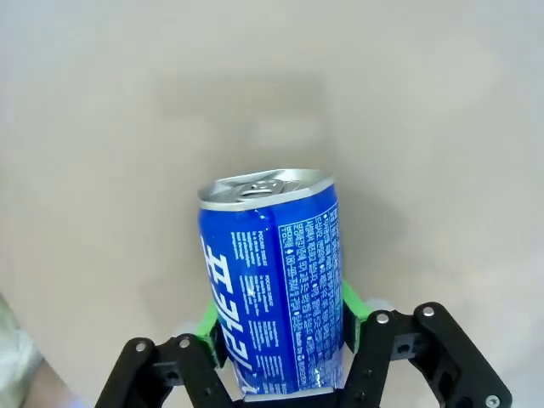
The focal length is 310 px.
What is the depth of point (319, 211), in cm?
9.6
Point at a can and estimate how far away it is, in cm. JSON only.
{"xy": [269, 223], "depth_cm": 9.0}
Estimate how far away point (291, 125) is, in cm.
13.9
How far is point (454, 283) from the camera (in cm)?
16.0
